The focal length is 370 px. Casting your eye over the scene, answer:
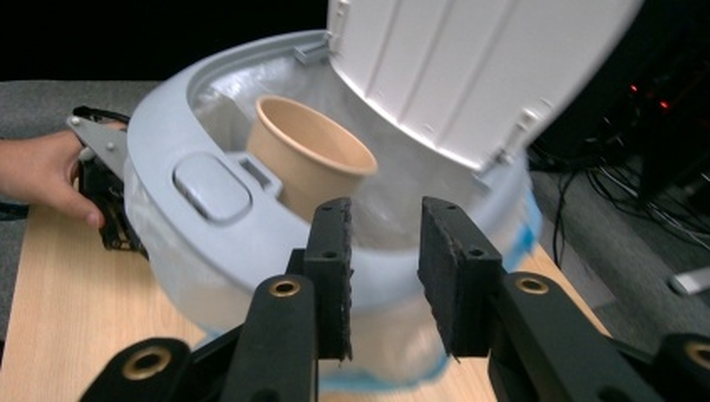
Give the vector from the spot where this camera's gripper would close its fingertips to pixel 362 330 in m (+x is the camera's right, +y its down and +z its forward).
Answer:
(-0.005, 0.048, 0.040)

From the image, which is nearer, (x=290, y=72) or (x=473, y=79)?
(x=473, y=79)

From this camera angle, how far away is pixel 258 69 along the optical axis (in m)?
0.240

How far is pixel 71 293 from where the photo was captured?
35.3 centimetres

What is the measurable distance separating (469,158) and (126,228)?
32.2 centimetres

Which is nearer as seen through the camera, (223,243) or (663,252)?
(223,243)

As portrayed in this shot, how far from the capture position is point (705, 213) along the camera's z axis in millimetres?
1690

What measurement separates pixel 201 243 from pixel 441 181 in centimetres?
16.5

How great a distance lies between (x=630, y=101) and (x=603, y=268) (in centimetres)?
76.3

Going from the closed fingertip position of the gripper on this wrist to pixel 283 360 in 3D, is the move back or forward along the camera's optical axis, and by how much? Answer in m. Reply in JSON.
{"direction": "back", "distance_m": 0.058}

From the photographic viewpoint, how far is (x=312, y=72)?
0.270 meters

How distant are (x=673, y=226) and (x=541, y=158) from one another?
636 mm

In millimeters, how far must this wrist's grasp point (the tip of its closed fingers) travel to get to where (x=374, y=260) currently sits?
40

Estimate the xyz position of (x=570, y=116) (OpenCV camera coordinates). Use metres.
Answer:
(0.930, -0.364, 1.559)

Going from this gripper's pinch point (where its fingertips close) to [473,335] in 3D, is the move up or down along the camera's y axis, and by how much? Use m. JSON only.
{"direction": "down", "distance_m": 0.023}

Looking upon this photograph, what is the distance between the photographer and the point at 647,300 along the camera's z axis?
4.307 feet

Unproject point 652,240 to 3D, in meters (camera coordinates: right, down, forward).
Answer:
(1.256, 0.167, 1.522)

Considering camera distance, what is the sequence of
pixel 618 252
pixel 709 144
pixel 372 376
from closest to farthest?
pixel 372 376, pixel 709 144, pixel 618 252

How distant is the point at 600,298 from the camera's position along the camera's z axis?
1.284 meters

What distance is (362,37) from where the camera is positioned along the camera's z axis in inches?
9.78

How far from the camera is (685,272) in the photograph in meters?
1.439

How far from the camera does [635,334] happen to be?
121.7 cm

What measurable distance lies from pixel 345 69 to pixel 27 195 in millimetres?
308

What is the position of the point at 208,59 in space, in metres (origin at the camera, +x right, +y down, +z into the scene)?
(-0.087, -0.084, 0.216)

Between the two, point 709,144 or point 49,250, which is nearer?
point 49,250

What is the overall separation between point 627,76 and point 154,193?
171.9 cm

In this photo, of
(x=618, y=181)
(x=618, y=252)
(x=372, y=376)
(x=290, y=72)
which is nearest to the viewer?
(x=372, y=376)
